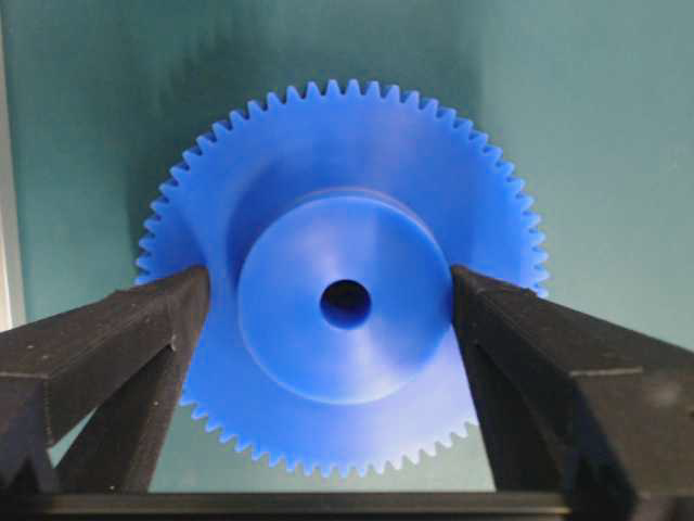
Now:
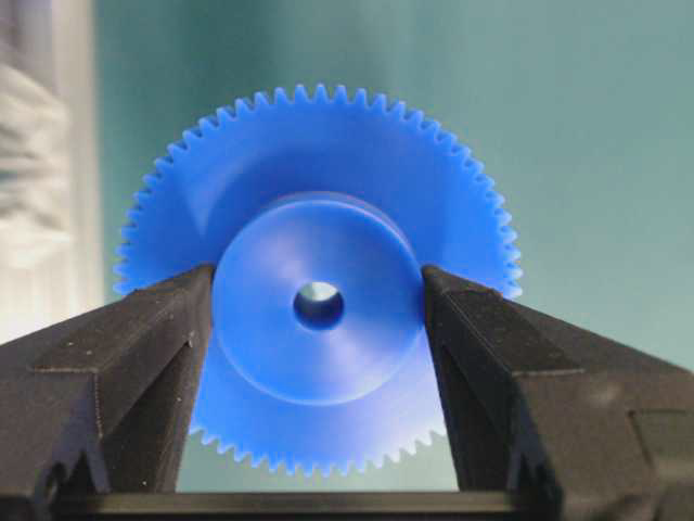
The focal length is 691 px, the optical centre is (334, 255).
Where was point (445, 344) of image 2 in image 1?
on the gripper
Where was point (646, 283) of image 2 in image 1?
out of view
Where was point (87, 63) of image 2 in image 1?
out of view
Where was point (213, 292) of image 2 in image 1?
moved
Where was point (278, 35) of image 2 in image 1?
out of view
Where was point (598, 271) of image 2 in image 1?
out of view
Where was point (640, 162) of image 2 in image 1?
out of view
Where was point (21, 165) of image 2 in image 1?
out of view
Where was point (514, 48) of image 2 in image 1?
out of view
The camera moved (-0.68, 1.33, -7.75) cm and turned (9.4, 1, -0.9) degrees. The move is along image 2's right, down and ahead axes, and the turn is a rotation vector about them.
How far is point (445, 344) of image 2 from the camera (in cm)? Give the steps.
Same point in image 1: it moves with the camera, so can't triangulate
Estimated depth ≈ 13.6 cm
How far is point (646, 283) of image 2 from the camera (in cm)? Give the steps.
Same point in image 1: out of view, so can't triangulate
Estimated depth ≈ 24.4 cm
